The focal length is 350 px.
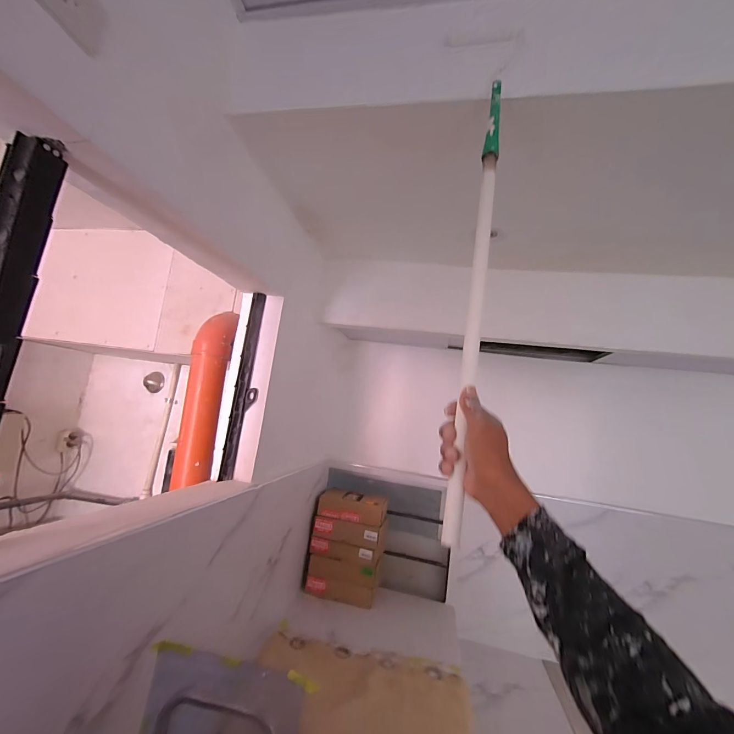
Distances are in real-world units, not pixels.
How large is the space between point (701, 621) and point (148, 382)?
9.334 ft

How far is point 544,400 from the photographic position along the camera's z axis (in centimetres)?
184.7

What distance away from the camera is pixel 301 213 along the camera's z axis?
101.4 cm

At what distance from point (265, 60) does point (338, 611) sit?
1.700 m

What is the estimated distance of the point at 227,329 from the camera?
1.157m

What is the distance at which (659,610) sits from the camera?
142.9 centimetres

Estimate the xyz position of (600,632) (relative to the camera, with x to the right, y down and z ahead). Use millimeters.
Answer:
(186, 211, 277)

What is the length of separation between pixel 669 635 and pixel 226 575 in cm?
178.4

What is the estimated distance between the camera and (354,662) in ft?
3.402

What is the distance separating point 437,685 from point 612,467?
1.224 metres

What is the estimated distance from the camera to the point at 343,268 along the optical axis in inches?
46.41

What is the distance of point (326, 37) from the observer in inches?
29.81

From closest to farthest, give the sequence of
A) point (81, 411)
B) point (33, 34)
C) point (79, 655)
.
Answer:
point (33, 34) < point (79, 655) < point (81, 411)

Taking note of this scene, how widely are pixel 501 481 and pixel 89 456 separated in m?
2.553

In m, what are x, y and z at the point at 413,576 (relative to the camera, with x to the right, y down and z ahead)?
(0.206, 0.929, 1.539)

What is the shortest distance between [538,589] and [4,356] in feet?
2.196

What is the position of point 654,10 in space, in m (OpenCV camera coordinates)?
(0.563, -0.699, 0.680)

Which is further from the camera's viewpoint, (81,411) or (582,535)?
(81,411)

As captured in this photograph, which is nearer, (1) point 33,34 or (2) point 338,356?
(1) point 33,34

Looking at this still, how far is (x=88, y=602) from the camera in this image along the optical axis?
50.6 centimetres

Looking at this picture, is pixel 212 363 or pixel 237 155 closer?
pixel 237 155

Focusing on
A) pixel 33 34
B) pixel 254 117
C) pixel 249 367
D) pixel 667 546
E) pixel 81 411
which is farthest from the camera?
pixel 81 411

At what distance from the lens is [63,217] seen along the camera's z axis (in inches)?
58.59
